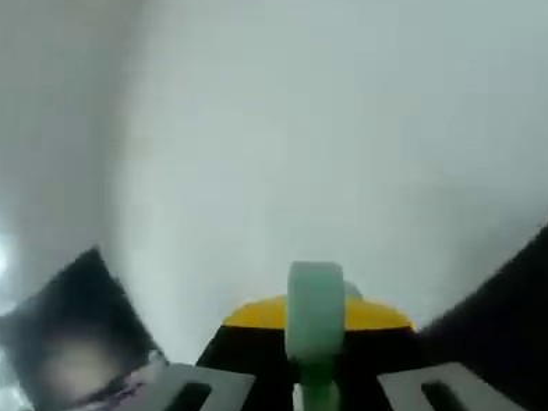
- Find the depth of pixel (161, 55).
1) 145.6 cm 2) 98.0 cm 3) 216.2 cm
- 2
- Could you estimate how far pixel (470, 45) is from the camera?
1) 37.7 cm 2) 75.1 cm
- 1
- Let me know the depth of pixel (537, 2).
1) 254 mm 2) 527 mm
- 1
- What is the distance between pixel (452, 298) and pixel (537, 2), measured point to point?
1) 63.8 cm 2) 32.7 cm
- 1
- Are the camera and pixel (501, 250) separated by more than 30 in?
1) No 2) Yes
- 1
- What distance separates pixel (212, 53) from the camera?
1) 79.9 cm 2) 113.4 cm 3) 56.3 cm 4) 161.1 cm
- 1
